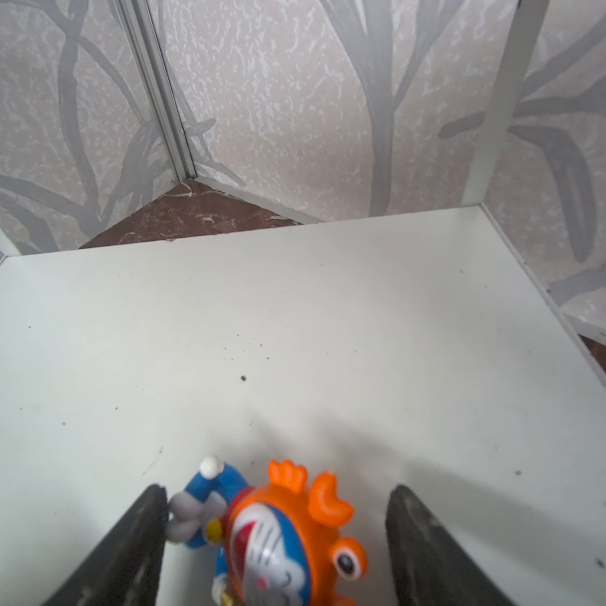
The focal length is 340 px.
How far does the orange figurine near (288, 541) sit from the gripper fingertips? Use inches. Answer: 0.8 inches
